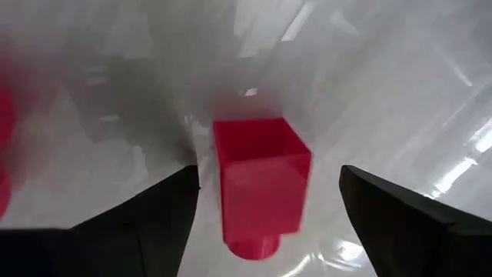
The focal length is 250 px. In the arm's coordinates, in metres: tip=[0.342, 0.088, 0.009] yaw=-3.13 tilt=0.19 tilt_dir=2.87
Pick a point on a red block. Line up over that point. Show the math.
Red block: pixel (257, 181)
Going straight down, the gripper lands at: (270, 181)
Gap right in the picture: about -0.009 m
Gap up in the picture: about 0.012 m
Picture right, in the arm's axes = (cos(yaw), sin(yaw)) = (cos(-3.13), sin(-3.13)) = (-1.000, -0.012)
Picture up, in the arm's axes = (-sin(yaw), cos(yaw)) = (0.012, -1.000)
Move = gap right * picture right + gap up * picture up = -0.009 * (-1.000, -0.012) + 0.012 * (0.012, -1.000) = (0.009, -0.012) m
Target = tip + move = (0.342, 0.088) + (0.009, -0.012) = (0.351, 0.076) m
Distance to move = sqrt(0.009^2 + (-0.012)^2) = 0.015 m
Lined up before moving (within 0.02 m)? 0.015 < 0.02, so yes
